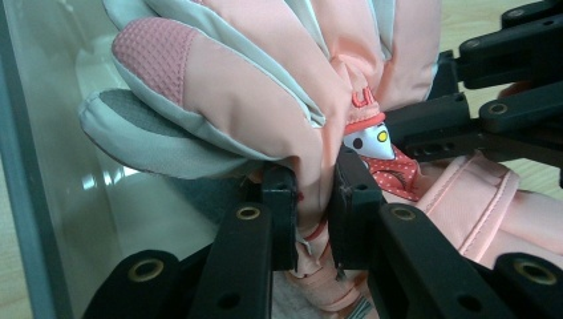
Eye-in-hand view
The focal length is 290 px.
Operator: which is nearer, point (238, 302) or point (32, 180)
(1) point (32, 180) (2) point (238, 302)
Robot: 2
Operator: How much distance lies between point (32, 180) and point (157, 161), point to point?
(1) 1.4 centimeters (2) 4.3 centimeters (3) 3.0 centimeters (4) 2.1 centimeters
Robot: 2
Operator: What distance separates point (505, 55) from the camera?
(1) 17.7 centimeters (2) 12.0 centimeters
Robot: 2
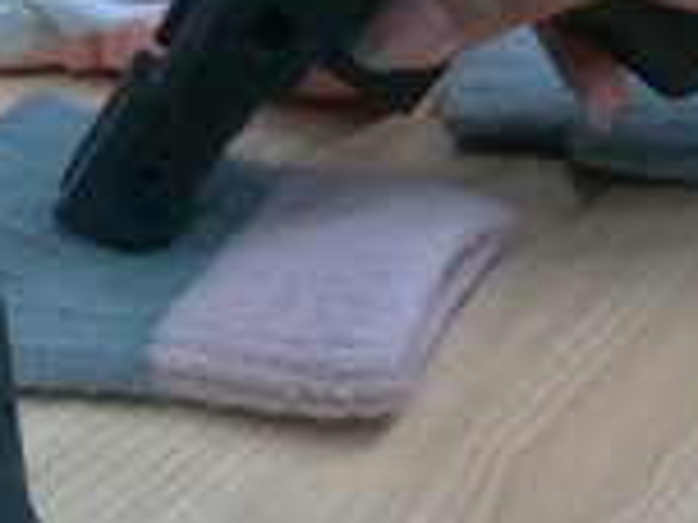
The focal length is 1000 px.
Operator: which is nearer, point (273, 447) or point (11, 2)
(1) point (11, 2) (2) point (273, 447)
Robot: 2
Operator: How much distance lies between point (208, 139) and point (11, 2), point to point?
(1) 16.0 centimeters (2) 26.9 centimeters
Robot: 1
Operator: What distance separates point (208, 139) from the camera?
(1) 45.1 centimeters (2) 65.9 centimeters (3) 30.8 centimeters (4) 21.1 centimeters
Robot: 4
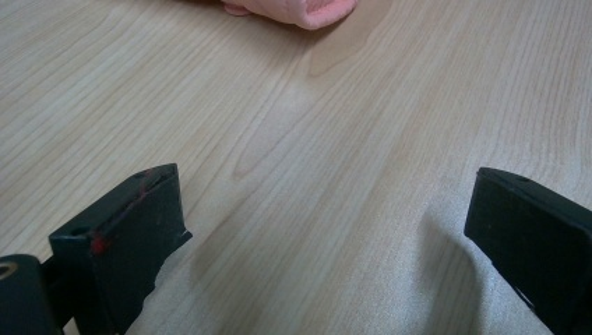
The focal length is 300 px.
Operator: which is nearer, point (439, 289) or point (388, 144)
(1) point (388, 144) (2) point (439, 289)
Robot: 2
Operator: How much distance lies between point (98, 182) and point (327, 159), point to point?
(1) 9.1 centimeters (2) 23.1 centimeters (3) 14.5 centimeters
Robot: 1
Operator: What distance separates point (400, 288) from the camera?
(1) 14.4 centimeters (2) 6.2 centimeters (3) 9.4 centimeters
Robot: 3
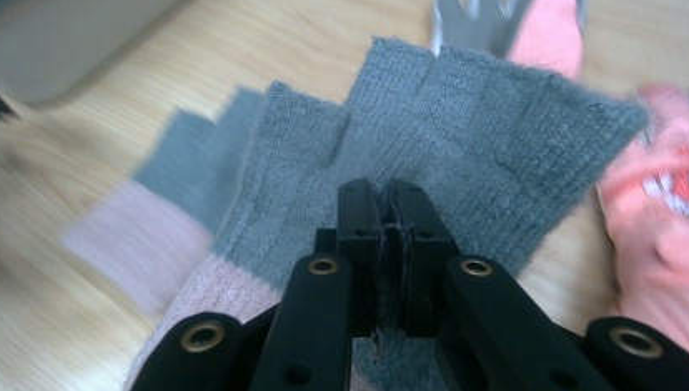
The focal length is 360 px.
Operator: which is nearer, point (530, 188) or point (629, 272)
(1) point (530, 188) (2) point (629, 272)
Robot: 1
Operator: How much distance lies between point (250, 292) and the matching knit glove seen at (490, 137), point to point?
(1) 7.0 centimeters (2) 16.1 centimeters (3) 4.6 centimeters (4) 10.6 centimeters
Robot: 4
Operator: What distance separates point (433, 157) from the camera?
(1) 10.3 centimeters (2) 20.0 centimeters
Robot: 1
